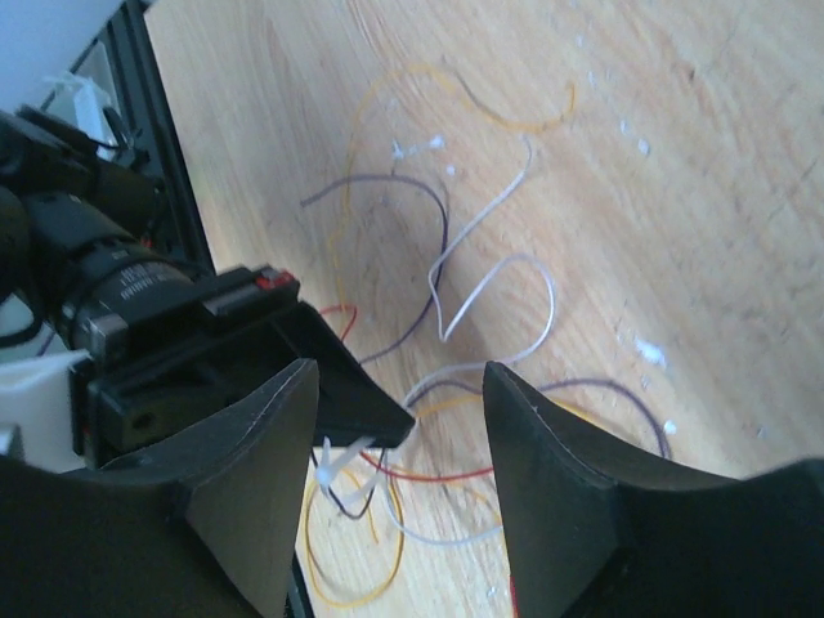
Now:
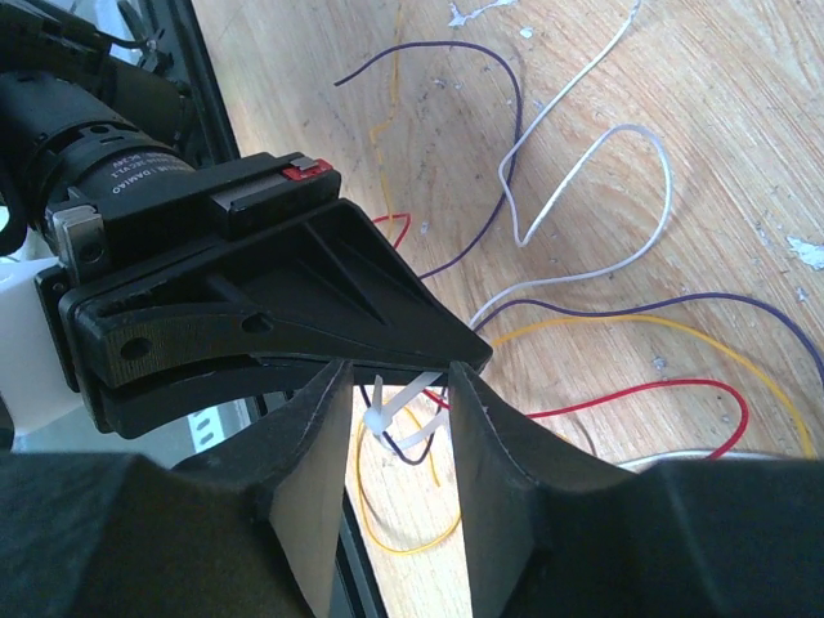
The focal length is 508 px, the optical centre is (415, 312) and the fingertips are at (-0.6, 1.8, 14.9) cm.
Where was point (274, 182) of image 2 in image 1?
[249, 290]
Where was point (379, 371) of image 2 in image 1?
[327, 435]
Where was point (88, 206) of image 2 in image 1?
[116, 314]
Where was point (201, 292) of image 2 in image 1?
[193, 377]
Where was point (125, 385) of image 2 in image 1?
[132, 449]
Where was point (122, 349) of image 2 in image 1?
[134, 421]
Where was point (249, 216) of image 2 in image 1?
[230, 319]
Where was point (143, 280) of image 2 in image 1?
[151, 368]
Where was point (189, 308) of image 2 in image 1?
[186, 393]
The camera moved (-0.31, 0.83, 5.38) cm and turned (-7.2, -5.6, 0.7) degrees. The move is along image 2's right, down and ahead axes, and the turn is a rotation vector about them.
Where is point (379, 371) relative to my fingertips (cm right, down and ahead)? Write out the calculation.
Same point in image 1: (327, 435)
Lens distortion: small
Without the rotation = (327, 435) rotated by (7.2, 5.6, -0.7) degrees = (380, 369)
Shift in y = 369 - 371 = -2 px, too small to triangulate
Depth by eye ≈ 17.0 cm
Right of the camera = (x - centre x) * depth / focal length = (379 - 415) * 17.0 / 508 = -1.2 cm
Down from the camera = (y - centre y) * depth / focal length = (371 - 312) * 17.0 / 508 = 2.0 cm
From the fingertips = (right, down, depth) - fingertips = (-1.2, 2.0, 17.0) - (-0.6, 1.8, 14.9) = (-0.6, 0.2, 2.1) cm
If I closed now, would that point be between the fingertips? maybe
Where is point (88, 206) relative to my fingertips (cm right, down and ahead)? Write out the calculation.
Same point in image 1: (116, 314)
Lens distortion: small
Without the rotation = (116, 314) rotated by (7.2, 5.6, -0.7) degrees = (177, 255)
Shift in x = 177 - 88 = 89 px
Pixels from centre = 177 - 415 = -238 px
Depth = (focal length * move right - pixels from centre * move ahead) / shift = (508 * (-0.31) - (-238) * 5.38) / 89 = (-157.48 - (-1280.44)) / 89 = 1122.96 / 89 = 12.6 cm
Right of the camera = (x - centre x) * depth / focal length = (88 - 415) * 12.6 / 508 = -8.1 cm
Down from the camera = (y - centre y) * depth / focal length = (206 - 312) * 12.6 / 508 = -2.6 cm
From the fingertips = (right, down, depth) - fingertips = (-8.1, -2.6, 12.6) - (-0.6, 1.8, 14.9) = (-7.5, -4.4, -2.3) cm
If I closed now, would that point be between the fingertips? no
